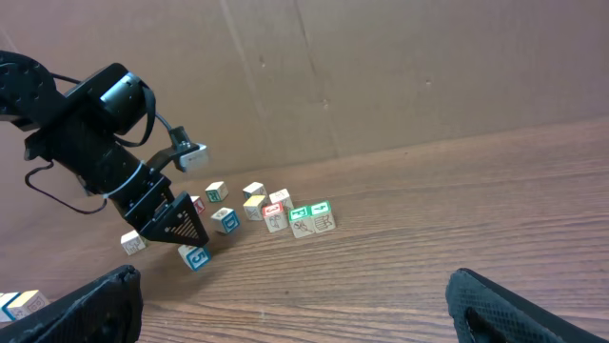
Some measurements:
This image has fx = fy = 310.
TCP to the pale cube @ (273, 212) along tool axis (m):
0.325
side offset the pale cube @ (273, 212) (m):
left 0.045
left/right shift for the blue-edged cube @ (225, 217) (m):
left 0.128
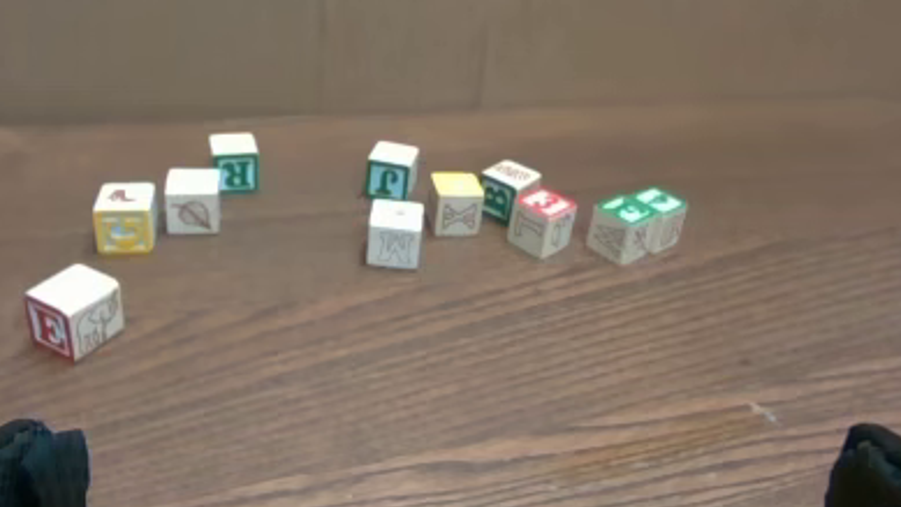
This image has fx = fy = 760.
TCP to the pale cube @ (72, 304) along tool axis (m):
0.212
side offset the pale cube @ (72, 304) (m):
left 0.160
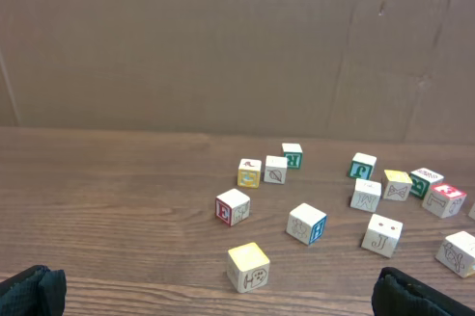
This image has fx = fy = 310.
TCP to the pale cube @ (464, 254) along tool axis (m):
0.166
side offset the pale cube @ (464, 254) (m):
right 0.250
